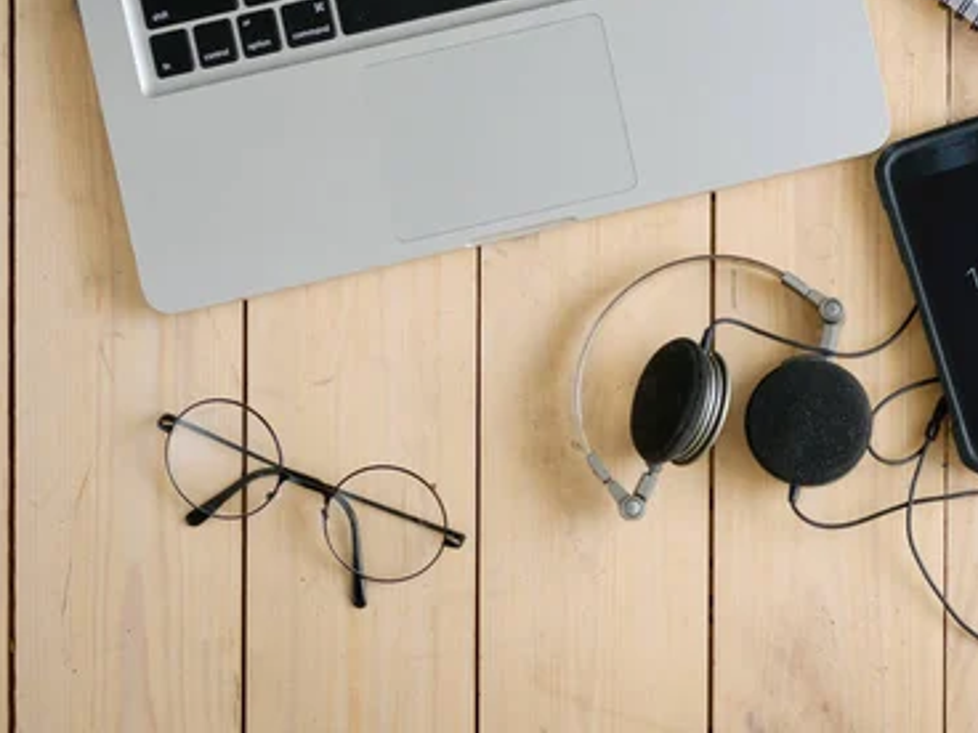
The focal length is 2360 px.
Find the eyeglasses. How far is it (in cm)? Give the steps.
Pixel: (362, 497)
Endpoints: (160, 428), (455, 548)
Apparent size = sqrt((455 - 160)**2 + (548 - 428)**2) = 318 px
True size ~ 13.8 cm
Depth = focal length * true size / apparent size = 2360 * 13.8 / 318 = 102.4 cm
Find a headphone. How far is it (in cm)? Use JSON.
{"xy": [780, 420], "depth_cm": 99.1}
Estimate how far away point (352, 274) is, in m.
1.02
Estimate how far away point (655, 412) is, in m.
0.98
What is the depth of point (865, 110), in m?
0.99
